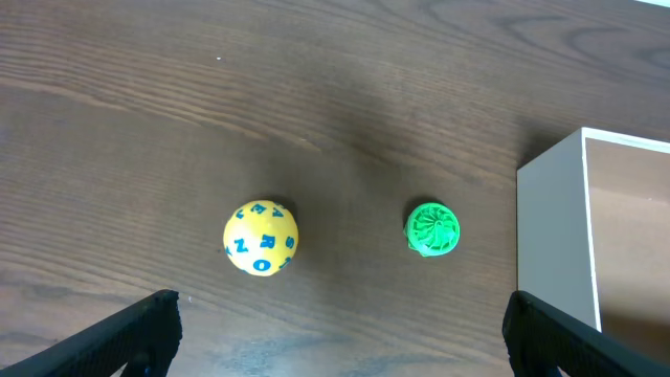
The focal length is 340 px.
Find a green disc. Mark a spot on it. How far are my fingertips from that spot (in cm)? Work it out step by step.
Where the fingertips would meet: at (334, 309), depth: about 9.5 cm
Green disc: at (431, 228), depth: about 32.7 cm
Ahead = object depth - fingertip depth = 32.7 - 9.5 = 23.2 cm
Right of the fingertips: about 9.1 cm
Down from the fingertips: about 0.4 cm
Straight-line distance = sqrt(ahead^2 + right^2 + down^2) = sqrt(23.2^2 + 9.1^2 + 0.4^2) = 24.9 cm
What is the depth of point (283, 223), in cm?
28.9
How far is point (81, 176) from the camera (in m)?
0.346
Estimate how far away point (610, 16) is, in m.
0.487
